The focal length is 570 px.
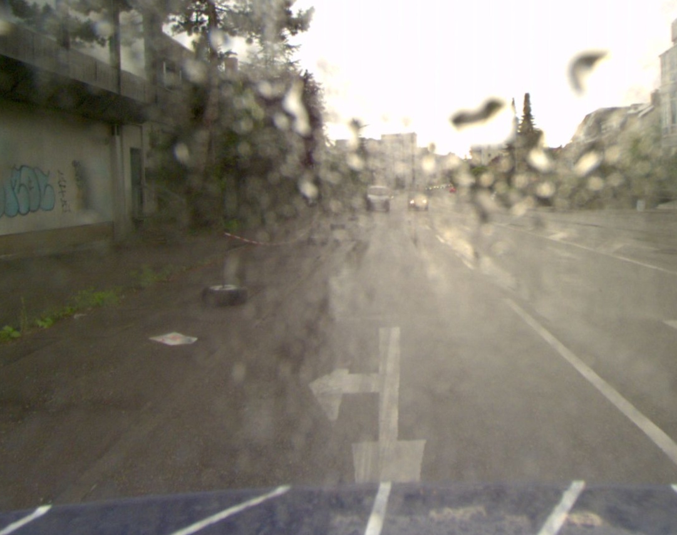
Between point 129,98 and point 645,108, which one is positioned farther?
point 645,108

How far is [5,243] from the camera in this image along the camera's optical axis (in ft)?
42.6

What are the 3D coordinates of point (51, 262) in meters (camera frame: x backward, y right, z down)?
(-13.33, -6.27, -0.20)

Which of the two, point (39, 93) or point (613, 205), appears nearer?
point (39, 93)

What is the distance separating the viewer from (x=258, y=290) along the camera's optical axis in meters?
10.1

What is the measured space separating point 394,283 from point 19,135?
925 centimetres

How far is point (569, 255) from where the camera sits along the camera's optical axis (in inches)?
515

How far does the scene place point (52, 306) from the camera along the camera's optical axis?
8448 mm

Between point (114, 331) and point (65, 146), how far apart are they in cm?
963

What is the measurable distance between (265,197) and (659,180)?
26828 millimetres

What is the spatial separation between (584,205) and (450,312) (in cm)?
3502

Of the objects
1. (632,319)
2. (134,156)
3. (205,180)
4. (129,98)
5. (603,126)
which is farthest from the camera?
(603,126)

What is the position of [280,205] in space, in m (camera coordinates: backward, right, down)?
(-30.52, -2.92, -3.37)

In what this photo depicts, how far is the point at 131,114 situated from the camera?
53.4 feet

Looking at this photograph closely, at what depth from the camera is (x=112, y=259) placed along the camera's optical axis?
1388cm

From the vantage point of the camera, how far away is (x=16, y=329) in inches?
265

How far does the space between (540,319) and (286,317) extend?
132 inches

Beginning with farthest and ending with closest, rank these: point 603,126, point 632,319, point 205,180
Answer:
point 603,126 → point 205,180 → point 632,319

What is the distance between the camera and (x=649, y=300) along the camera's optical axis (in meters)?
7.79

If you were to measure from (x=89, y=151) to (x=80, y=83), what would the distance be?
3400mm

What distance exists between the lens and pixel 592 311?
24.4 ft

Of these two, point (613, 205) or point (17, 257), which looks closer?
point (17, 257)

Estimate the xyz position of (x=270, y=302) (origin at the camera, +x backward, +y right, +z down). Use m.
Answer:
(-8.92, -0.98, 0.49)
